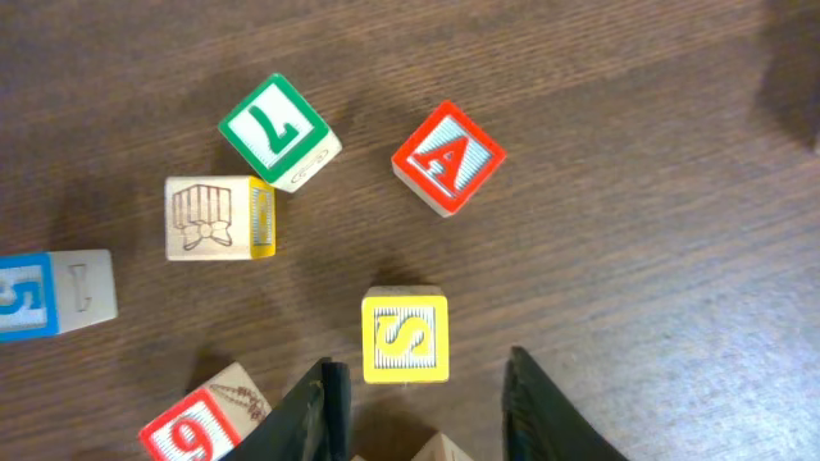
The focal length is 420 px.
Does dragging the green-faced cube at 274,128 rightward take it away from the middle of the image? no
To push the yellow cube at 405,334 toward the green-faced cube at 274,128, which side of the yellow cube at 405,334 does my hand go on, right or left, from the camera's view? right
Zoomed in at the top of this image and scrolling down, which of the yellow cube at 405,334 or the green-faced cube at 274,128 comes into view first? the green-faced cube
